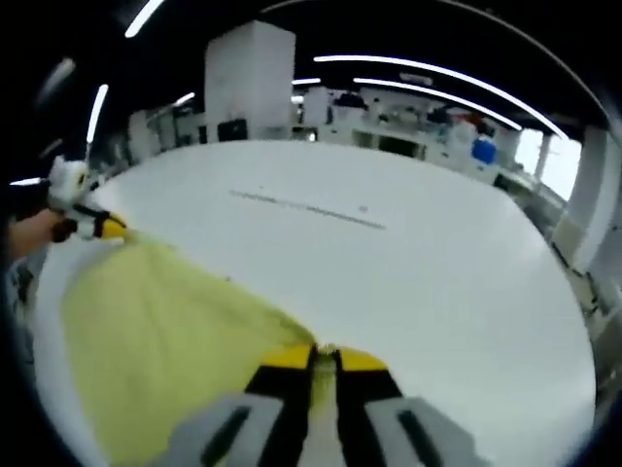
1. Determine whether pixel 466,296 or pixel 407,165 is closer to the camera.
(a) pixel 407,165 (b) pixel 466,296
b
2. Which one is farther, camera-wise: pixel 288,248 or pixel 237,196?
(a) pixel 237,196 (b) pixel 288,248
a
3. Which is at less depth: pixel 155,246 or pixel 306,339?
(a) pixel 155,246 (b) pixel 306,339
b
4. Less than 42cm between the lens and pixel 419,282?
(a) Yes (b) No
a
